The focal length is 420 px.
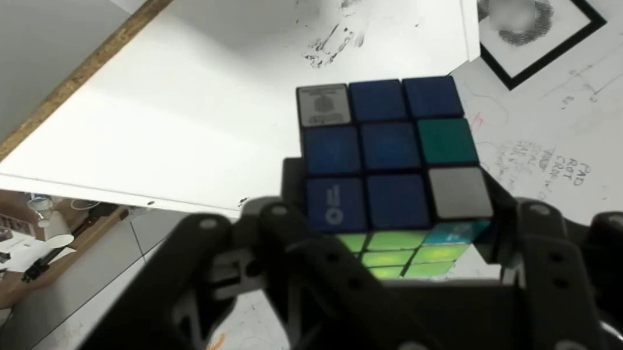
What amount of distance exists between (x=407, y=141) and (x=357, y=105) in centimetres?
2.3

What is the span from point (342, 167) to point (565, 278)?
73 mm

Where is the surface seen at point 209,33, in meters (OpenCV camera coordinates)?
(-0.059, -0.082, 0.244)

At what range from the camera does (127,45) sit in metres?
0.222

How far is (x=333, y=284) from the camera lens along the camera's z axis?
0.085 meters

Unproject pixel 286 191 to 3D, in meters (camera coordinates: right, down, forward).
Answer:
(-0.008, 0.006, 0.139)

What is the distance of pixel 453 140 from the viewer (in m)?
0.149

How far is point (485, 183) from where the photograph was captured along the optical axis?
0.460 ft

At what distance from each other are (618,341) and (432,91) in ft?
0.335

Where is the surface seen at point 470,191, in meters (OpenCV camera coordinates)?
(0.052, 0.006, 0.140)

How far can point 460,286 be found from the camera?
9.5 centimetres

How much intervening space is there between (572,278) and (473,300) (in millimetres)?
20

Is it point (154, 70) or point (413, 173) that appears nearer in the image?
point (413, 173)

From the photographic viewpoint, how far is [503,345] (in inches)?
3.10

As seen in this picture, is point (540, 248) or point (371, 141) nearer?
point (540, 248)

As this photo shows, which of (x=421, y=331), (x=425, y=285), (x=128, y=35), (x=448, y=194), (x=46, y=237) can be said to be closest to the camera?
(x=421, y=331)

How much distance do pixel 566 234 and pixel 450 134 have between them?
50 mm

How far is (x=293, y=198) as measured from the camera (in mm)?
136

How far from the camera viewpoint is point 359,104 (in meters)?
0.157

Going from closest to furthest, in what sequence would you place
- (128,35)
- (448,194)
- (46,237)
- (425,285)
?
(425,285), (448,194), (128,35), (46,237)

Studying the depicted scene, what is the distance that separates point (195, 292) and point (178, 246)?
1.5 cm

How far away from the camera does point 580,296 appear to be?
0.267 feet

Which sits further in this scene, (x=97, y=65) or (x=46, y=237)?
(x=46, y=237)
